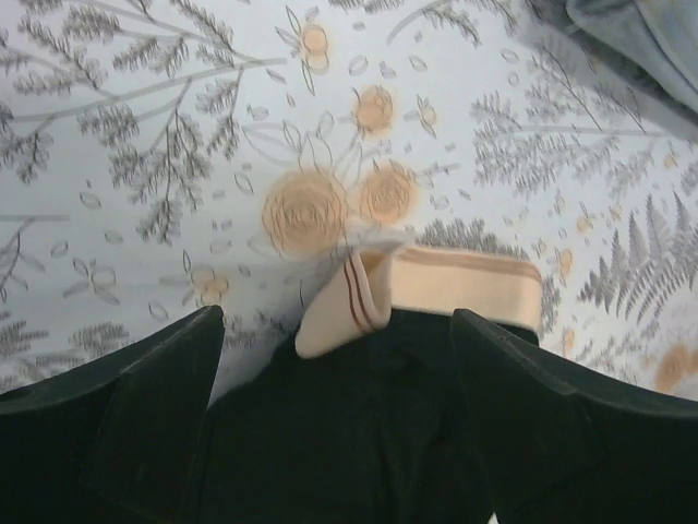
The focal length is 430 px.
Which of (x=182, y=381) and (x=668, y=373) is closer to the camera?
(x=182, y=381)

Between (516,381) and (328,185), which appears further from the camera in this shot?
(328,185)

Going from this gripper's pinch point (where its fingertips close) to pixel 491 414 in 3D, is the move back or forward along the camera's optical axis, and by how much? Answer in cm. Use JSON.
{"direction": "back", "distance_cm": 3.7}

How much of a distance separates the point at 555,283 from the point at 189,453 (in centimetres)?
24.0

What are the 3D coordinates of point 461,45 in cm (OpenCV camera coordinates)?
(5.8, -10.4, 20.1)

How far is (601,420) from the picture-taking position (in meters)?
0.065

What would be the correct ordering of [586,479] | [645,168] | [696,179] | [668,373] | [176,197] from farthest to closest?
[668,373] > [696,179] > [645,168] > [176,197] > [586,479]

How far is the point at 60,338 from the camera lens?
0.529 ft

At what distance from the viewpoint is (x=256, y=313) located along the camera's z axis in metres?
0.192

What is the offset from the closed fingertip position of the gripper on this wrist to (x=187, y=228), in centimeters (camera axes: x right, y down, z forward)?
(-6.0, -3.3, 2.1)

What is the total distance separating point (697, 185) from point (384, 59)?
0.904 feet

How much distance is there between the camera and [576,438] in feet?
0.237

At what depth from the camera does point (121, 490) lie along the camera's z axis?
0.082 meters

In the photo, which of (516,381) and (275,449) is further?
(275,449)

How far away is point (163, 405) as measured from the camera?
10.1 cm

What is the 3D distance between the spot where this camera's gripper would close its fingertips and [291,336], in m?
0.058

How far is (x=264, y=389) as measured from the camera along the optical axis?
194 millimetres

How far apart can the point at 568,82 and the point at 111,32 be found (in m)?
0.225

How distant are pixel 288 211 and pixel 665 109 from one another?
0.263 meters

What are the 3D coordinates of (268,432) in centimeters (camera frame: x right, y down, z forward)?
(-3.4, 7.8, 20.1)

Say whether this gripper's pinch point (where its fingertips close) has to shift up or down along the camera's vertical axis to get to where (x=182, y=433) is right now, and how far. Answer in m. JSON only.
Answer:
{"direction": "down", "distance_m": 0.027}

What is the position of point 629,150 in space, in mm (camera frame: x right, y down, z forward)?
(185, -74, 270)

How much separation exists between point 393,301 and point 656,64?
0.169 meters

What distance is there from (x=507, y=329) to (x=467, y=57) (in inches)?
5.31

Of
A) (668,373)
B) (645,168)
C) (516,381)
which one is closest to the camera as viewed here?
(516,381)

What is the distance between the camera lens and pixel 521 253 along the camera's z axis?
0.253 metres

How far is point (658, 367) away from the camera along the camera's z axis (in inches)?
14.01
